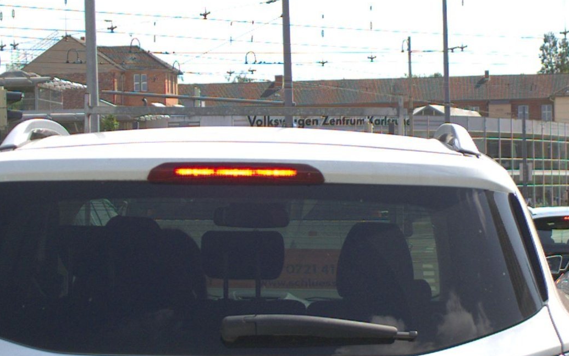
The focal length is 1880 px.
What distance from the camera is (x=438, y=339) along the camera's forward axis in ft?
12.0

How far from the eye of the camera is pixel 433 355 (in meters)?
3.57

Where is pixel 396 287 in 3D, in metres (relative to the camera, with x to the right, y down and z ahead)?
(0.21, 0.21, 3.61)

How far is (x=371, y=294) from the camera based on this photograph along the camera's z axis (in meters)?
3.57

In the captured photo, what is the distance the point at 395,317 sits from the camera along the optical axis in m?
3.61

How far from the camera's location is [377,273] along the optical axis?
3.66m

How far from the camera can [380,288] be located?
3.64 m

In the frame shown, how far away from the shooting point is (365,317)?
11.9ft

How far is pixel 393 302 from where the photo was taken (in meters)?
3.66

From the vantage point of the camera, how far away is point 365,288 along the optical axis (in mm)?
3638

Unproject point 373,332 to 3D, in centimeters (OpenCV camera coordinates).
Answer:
(17, 29, 359)
